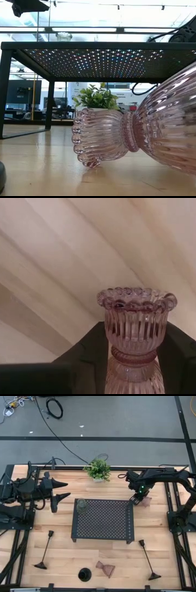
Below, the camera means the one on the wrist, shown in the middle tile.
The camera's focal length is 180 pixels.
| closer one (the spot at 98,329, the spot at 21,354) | The spot at 98,329 |
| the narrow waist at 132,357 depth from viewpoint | 83 mm |
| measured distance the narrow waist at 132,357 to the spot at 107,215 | 74 mm |
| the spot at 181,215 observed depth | 92 mm |
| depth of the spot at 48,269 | 106 mm |
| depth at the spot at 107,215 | 94 mm |
